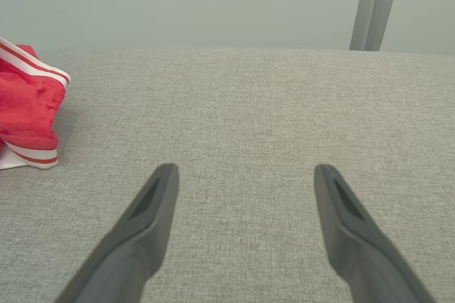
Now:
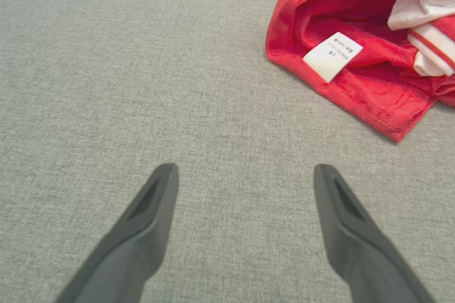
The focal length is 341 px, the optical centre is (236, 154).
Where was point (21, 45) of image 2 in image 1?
hidden
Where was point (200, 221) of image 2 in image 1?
out of view
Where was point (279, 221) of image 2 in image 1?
out of view
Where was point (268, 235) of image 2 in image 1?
out of view
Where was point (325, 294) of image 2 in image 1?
out of view
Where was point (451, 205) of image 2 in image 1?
out of view
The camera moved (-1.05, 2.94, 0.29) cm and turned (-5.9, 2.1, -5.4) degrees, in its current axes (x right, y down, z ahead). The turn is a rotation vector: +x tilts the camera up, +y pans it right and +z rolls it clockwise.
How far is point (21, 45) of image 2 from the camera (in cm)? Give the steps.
Same point in image 1: hidden, so can't triangulate
Estimated depth ≈ 25.1 cm
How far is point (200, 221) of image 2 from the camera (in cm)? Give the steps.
Same point in image 1: out of view, so can't triangulate
Estimated depth ≈ 16.3 cm
